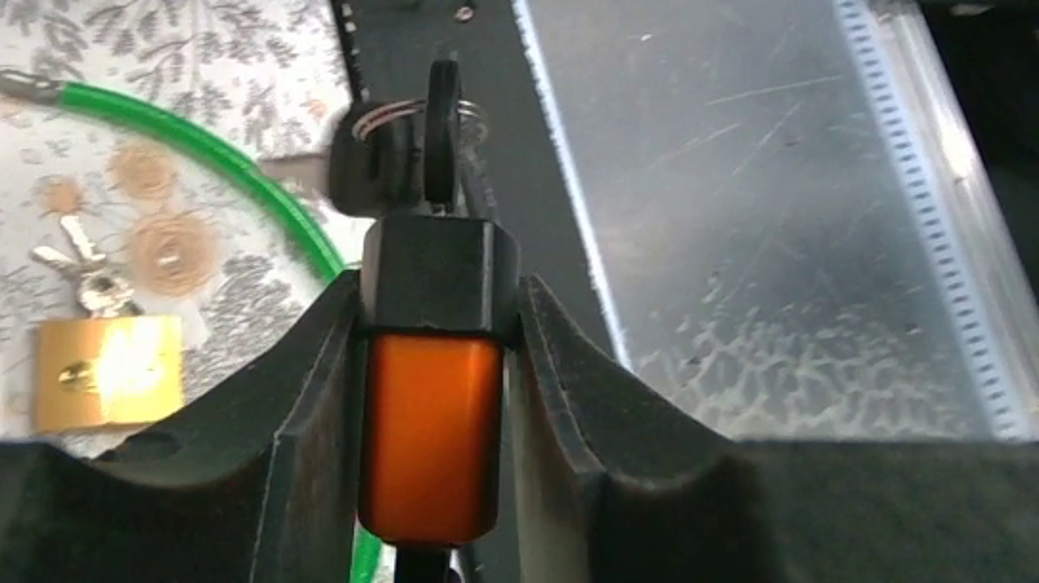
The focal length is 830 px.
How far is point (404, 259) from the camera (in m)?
0.109
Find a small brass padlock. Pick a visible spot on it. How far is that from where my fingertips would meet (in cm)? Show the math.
Where the fingertips would meet: pixel (441, 288), depth: about 14.9 cm
Small brass padlock: pixel (108, 362), depth: about 34.0 cm
Ahead = object depth - fingertip depth = 34.0 - 14.9 = 19.1 cm
Right of the fingertips: about -14.1 cm
Down from the fingertips: about 5.5 cm
Total distance = sqrt(ahead^2 + right^2 + down^2) = sqrt(19.1^2 + (-14.1)^2 + 5.5^2) = 24.4 cm
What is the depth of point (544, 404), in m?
0.088
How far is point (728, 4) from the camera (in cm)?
63.5
